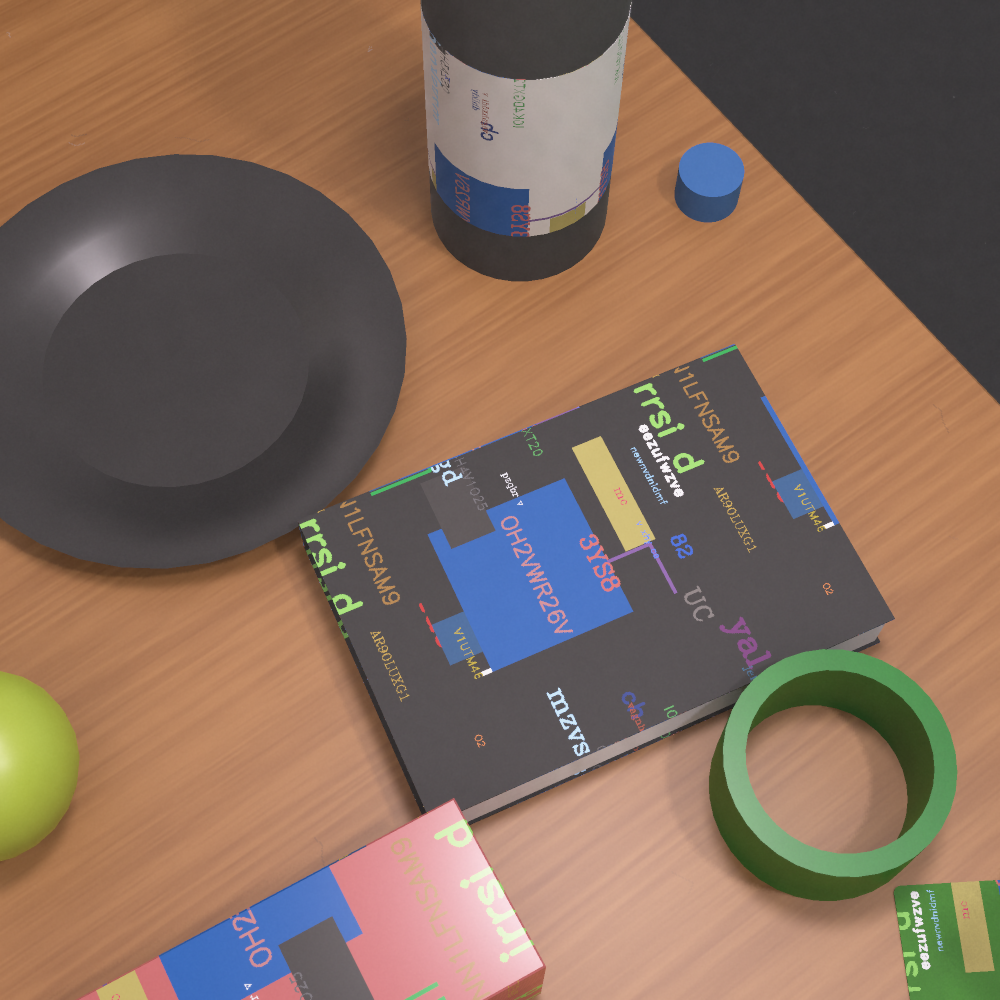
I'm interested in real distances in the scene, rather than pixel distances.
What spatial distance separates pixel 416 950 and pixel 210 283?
35.1cm

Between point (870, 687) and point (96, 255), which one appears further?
point (96, 255)

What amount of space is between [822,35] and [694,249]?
129.9 centimetres

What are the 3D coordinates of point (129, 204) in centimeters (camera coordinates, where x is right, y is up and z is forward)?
(-18.1, 14.5, 83.4)

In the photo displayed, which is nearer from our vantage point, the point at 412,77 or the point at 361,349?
the point at 361,349

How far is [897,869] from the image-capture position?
0.680 m

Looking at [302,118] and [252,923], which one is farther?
[302,118]

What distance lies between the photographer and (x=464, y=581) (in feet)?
2.413

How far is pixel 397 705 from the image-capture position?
712 millimetres

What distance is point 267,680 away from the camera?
74.9 centimetres

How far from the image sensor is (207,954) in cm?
63.3

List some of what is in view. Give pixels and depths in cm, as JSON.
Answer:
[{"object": "cylinder", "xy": [709, 182], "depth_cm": 83.2}, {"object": "plate", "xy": [188, 360], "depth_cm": 80.9}]

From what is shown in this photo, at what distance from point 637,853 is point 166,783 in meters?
0.203

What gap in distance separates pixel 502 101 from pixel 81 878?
0.368 m

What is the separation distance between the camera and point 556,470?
2.486ft

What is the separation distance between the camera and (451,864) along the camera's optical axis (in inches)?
25.49

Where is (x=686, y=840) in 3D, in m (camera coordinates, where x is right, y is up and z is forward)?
(0.079, -0.144, 0.721)

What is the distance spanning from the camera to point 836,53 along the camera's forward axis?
2.023 meters
